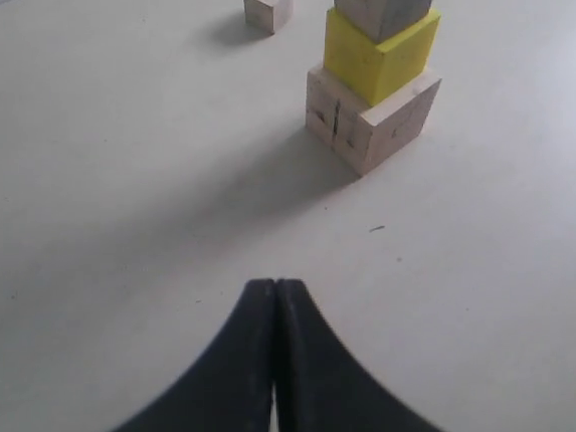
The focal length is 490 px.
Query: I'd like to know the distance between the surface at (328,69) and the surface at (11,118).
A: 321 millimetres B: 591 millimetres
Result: A
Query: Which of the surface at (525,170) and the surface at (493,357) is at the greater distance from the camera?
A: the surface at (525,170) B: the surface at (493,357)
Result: A
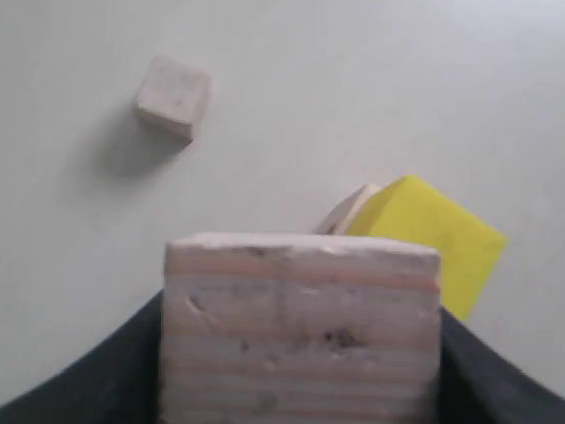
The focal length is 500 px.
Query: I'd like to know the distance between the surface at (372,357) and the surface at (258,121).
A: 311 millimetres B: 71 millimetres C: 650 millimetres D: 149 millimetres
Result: A
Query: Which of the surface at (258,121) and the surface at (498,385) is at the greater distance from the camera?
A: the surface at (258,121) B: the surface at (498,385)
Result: A
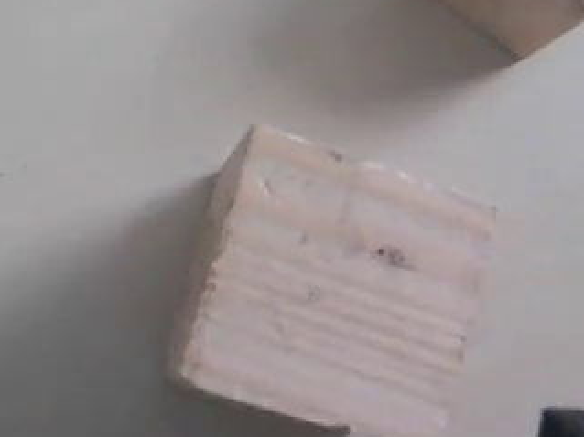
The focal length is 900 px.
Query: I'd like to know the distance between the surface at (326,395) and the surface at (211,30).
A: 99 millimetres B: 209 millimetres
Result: A
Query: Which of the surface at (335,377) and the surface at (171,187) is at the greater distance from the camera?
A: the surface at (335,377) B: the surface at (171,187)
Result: B
